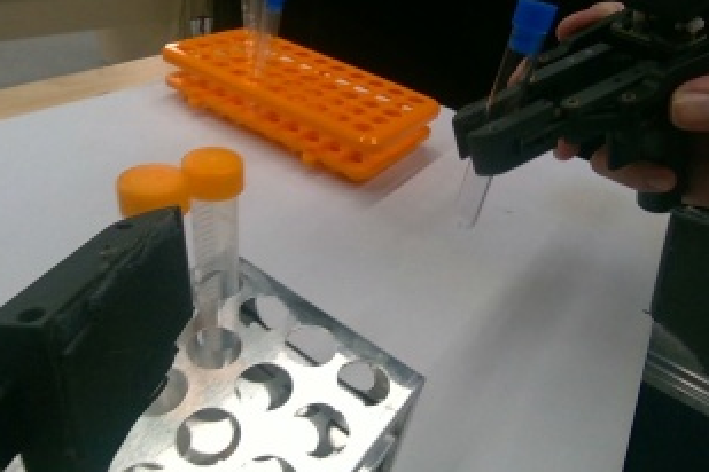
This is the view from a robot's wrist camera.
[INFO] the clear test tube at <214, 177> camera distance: 165 millimetres
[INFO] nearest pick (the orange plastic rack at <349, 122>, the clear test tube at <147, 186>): The clear test tube
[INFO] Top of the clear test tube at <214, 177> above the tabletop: 128 millimetres
